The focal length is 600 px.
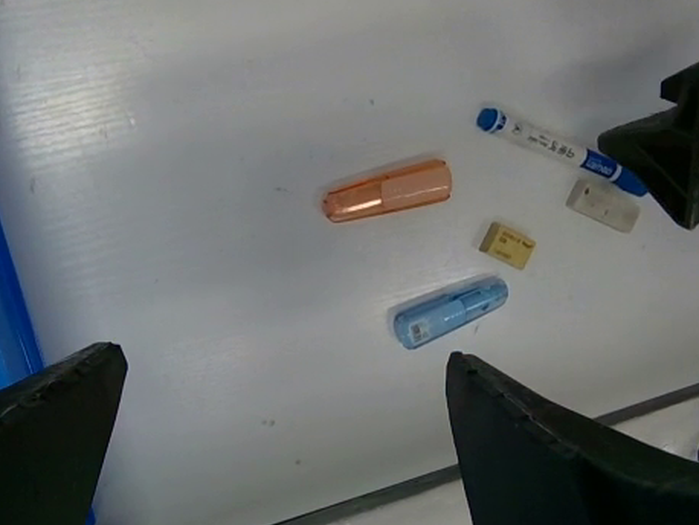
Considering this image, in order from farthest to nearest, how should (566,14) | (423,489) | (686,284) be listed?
(686,284)
(423,489)
(566,14)

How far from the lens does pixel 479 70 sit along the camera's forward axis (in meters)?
0.394

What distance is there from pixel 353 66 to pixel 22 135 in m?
0.194

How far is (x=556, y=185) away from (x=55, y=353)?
35.0 centimetres

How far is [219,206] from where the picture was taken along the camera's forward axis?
362mm

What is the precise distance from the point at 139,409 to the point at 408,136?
246 millimetres

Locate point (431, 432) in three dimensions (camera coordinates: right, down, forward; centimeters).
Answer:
(6.1, 12.8, 45.1)

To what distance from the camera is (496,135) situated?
16.08 inches

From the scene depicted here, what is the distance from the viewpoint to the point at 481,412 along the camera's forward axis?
0.119 meters

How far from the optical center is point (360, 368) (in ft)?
1.375

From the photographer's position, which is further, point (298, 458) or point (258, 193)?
point (298, 458)

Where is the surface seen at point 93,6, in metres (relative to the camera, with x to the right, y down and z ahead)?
(-0.136, -0.136, 0.316)

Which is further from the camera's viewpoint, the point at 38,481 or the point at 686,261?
the point at 686,261

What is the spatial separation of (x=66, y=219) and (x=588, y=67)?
0.348 meters

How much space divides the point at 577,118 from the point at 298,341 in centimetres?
24.3

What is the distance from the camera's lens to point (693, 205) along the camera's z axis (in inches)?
12.72

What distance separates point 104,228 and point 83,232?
0.012 m

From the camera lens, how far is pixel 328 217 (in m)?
0.379

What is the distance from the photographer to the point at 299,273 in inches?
15.27

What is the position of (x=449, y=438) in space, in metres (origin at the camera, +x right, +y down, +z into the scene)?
(0.076, 0.135, 0.458)

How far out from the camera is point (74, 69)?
319mm

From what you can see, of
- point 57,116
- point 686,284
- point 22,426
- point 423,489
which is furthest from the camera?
point 686,284

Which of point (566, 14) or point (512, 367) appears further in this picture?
point (512, 367)
